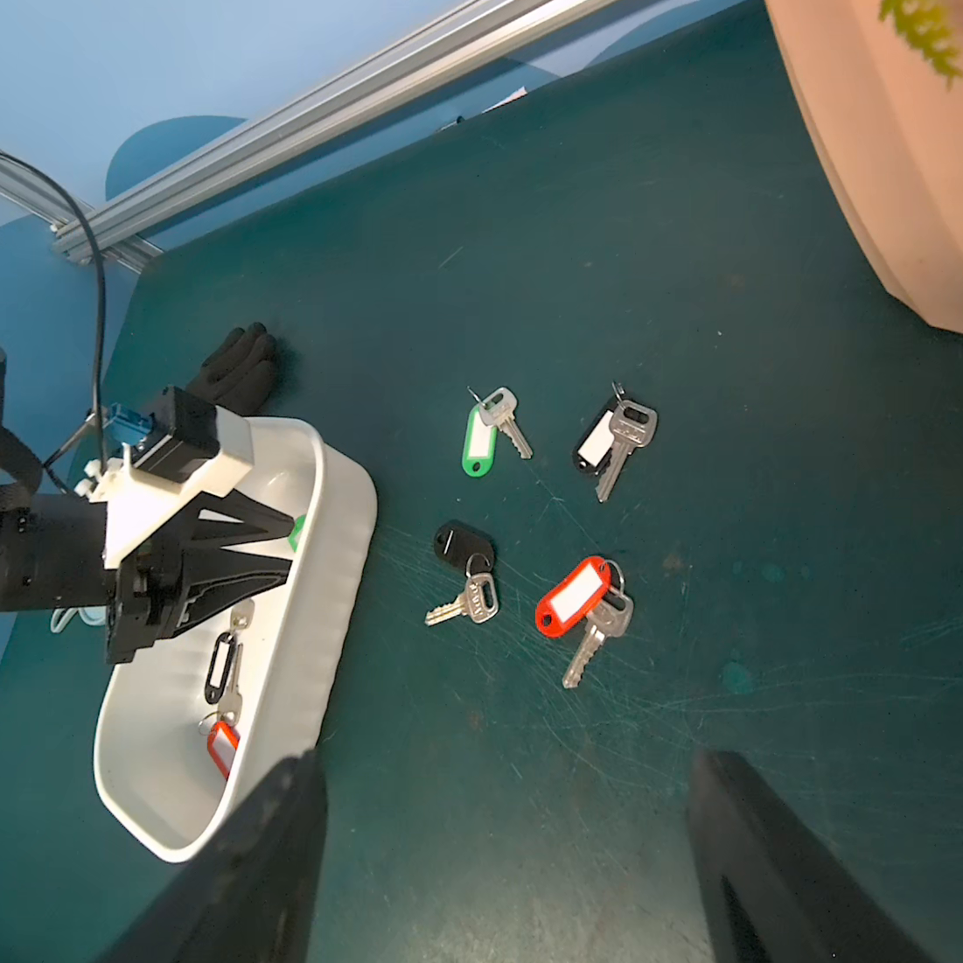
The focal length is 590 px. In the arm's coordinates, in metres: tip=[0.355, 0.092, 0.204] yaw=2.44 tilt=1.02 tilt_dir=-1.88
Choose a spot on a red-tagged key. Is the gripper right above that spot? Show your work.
Red-tagged key: pixel (566, 605)
Where the gripper would land: (757, 787)
Error right in the image ≈ -0.080 m
Error up in the image ≈ 0.079 m
Image right, in the arm's axes = (cos(yaw), sin(yaw)) = (cos(2.44), sin(2.44)) = (-0.764, 0.645)
Image up, in the arm's axes = (-sin(yaw), cos(yaw)) = (-0.645, -0.764)
Move = error right * image right + error up * image up = -0.080 * (-0.764, 0.645) + 0.079 * (-0.645, -0.764) = (0.010, -0.112) m
New position = tip + move = (0.355, 0.092) + (0.010, -0.112) = (0.365, -0.020) m
Length of the move = sqrt(0.010^2 + (-0.112)^2) = 0.112 m
Lined up (within 0.02 m)? 0.112 >= 0.02, so no
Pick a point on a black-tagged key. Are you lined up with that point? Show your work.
Black-tagged key: pixel (461, 543)
Where the gripper would land: (757, 787)
Error right in the image ≈ -0.149 m
Error up in the image ≈ 0.124 m
Image right, in the arm's axes = (cos(yaw), sin(yaw)) = (cos(2.44), sin(2.44)) = (-0.764, 0.645)
Image up, in the arm's axes = (-sin(yaw), cos(yaw)) = (-0.645, -0.764)
Move = error right * image right + error up * image up = -0.149 * (-0.764, 0.645) + 0.124 * (-0.645, -0.764) = (0.034, -0.191) m
New position = tip + move = (0.355, 0.092) + (0.034, -0.191) = (0.389, -0.099) m
Length of the move = sqrt(0.034^2 + (-0.191)^2) = 0.194 m
Lined up (within 0.02 m)? 0.194 >= 0.02, so no
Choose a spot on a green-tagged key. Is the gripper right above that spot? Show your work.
Green-tagged key: pixel (478, 434)
Where the gripper would land: (757, 787)
Error right in the image ≈ -0.136 m
Error up in the image ≈ 0.190 m
Image right, in the arm's axes = (cos(yaw), sin(yaw)) = (cos(2.44), sin(2.44)) = (-0.764, 0.645)
Image up, in the arm's axes = (-sin(yaw), cos(yaw)) = (-0.645, -0.764)
Move = error right * image right + error up * image up = -0.136 * (-0.764, 0.645) + 0.190 * (-0.645, -0.764) = (-0.019, -0.233) m
New position = tip + move = (0.355, 0.092) + (-0.019, -0.233) = (0.336, -0.141) m
Length of the move = sqrt((-0.019)^2 + (-0.233)^2) = 0.234 m
Lined up (within 0.02 m)? 0.234 >= 0.02, so no
